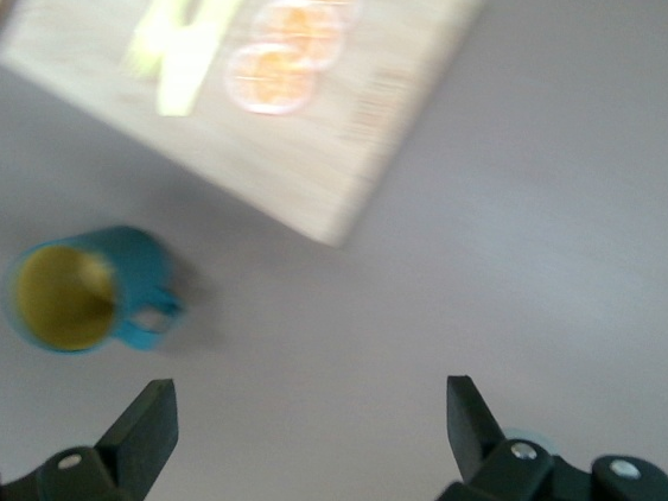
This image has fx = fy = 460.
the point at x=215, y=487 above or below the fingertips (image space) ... below
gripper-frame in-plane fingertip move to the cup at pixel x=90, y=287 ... left 8 in, down 1 in
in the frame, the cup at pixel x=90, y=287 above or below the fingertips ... above
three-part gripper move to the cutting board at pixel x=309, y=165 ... left 1 in, up 3 in, forward 9 in
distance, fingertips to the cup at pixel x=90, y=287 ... 12 in
